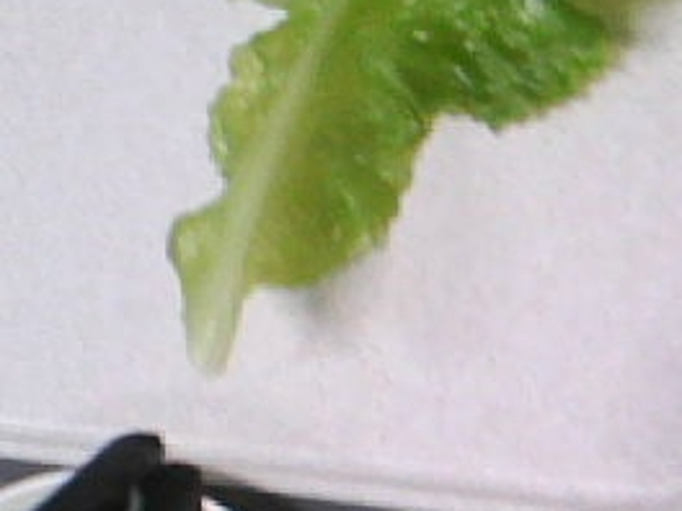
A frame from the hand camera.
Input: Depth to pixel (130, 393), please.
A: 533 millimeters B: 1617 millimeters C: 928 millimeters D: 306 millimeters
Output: D
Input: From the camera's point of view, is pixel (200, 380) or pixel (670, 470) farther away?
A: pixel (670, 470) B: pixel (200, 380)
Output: B
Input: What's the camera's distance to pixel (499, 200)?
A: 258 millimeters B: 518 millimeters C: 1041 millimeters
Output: A
